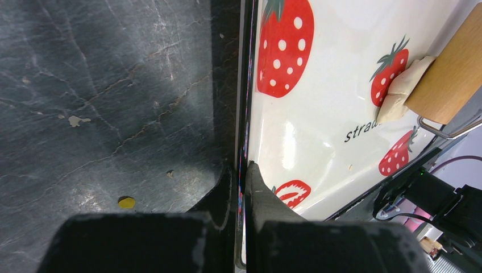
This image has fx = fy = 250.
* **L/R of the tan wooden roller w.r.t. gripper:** right
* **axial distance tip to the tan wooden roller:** 84 mm
